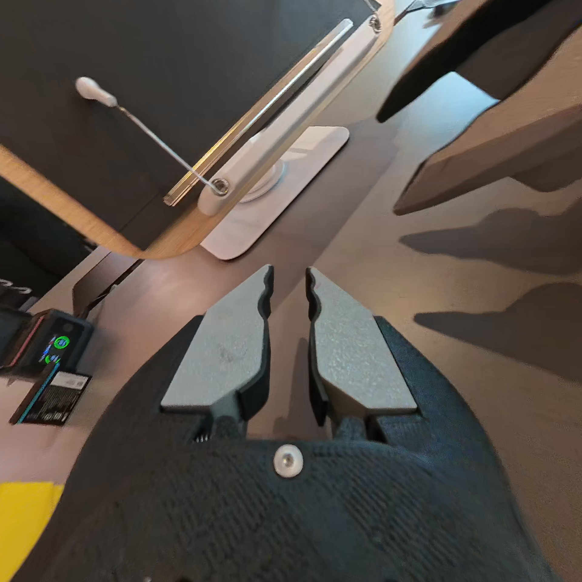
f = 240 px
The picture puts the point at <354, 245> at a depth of 20.9 cm.
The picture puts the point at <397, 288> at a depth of 17.4 cm.
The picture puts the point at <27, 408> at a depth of 22.1 cm.
